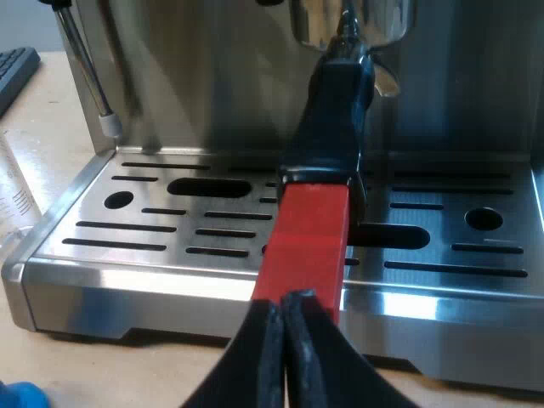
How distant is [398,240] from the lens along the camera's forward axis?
0.296 metres

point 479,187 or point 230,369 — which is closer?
point 230,369

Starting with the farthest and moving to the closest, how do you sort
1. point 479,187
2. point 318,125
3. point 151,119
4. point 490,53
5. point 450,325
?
point 151,119 → point 479,187 → point 490,53 → point 450,325 → point 318,125

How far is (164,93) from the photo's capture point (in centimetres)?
35.0

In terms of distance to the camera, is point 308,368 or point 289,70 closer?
point 308,368

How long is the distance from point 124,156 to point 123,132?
1.8cm

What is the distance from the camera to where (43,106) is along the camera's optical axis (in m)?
0.604

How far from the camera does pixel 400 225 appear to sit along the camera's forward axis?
293 mm

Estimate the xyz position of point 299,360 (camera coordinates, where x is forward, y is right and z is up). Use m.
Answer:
(0.088, 0.003, -0.025)

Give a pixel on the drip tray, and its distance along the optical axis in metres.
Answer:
(127,280), 0.284 metres

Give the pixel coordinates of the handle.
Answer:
(327, 127)

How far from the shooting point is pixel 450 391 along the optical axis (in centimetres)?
26.0

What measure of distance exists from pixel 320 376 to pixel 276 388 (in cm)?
1.1

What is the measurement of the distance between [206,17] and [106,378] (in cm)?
21.9

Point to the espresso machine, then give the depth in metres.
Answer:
[212, 85], 0.338 metres

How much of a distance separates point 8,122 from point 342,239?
21.36 inches

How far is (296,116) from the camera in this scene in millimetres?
338

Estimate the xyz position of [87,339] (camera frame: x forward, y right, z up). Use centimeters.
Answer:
(32.6, -12.0, -7.8)

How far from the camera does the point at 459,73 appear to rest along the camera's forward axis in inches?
11.82

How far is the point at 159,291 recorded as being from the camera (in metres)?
0.276
